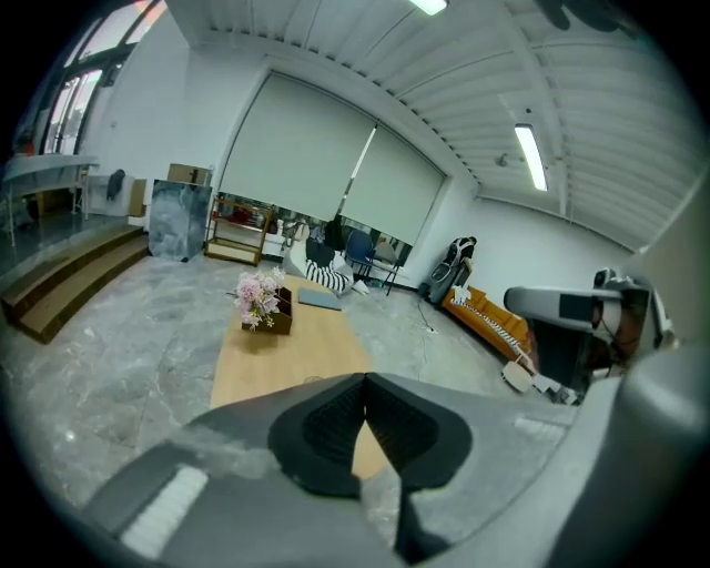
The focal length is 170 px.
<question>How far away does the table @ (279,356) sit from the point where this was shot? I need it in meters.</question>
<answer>0.45</answer>
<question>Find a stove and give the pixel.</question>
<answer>Stove not found.</answer>
